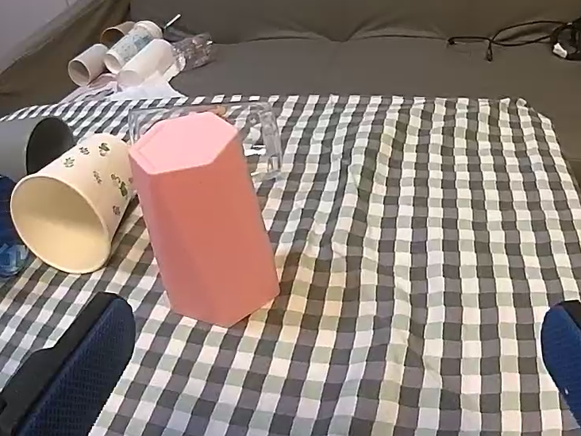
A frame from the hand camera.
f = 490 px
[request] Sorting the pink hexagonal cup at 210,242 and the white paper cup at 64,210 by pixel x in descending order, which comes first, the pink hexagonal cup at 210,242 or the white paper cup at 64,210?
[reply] the pink hexagonal cup
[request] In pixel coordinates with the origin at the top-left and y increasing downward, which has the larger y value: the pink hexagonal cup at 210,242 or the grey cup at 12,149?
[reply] the pink hexagonal cup
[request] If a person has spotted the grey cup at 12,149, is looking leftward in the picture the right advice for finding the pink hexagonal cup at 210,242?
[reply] no
